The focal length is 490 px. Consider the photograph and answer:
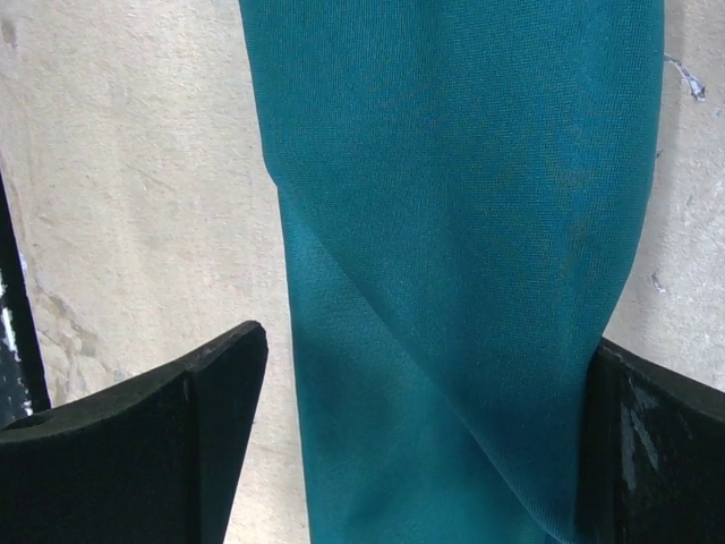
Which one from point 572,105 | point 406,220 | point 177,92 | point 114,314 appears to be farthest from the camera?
point 114,314

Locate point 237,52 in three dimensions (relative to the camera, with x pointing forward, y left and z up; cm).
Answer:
(16.1, 3.9, 6.9)

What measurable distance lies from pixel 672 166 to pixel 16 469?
151mm

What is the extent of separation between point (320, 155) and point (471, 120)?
4.2 cm

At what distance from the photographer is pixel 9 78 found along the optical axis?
19.2 cm

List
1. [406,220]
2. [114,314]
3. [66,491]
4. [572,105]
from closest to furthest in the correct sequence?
[66,491] → [572,105] → [406,220] → [114,314]

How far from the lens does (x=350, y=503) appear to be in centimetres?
16.3

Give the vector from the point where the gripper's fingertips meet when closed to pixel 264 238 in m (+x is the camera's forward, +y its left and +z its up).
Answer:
(0.025, 0.047, 0.029)

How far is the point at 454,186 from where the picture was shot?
0.423 feet

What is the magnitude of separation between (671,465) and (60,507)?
0.304 feet

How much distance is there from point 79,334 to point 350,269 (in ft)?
0.44

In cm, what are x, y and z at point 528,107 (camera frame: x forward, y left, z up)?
(11.9, -4.1, 4.1)

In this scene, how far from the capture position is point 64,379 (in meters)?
0.22

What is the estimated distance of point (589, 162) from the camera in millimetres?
116

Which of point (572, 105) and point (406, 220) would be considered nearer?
point (572, 105)

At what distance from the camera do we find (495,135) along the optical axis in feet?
0.40

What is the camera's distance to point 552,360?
0.12 metres

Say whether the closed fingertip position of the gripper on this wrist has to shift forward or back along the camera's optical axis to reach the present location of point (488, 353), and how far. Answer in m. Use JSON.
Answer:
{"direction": "back", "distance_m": 0.021}

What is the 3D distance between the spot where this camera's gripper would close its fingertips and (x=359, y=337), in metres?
0.01

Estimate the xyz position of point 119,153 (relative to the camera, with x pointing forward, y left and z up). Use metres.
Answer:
(0.185, 0.086, 0.042)

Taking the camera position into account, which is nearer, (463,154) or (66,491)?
(66,491)

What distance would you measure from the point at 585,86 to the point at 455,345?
0.07m

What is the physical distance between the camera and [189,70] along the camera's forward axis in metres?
0.17

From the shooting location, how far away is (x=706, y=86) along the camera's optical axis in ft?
0.39

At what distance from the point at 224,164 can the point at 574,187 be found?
114 mm

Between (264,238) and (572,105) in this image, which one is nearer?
(572,105)

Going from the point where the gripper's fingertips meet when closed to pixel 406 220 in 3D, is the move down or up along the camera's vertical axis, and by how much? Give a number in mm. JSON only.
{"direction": "up", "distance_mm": 32}
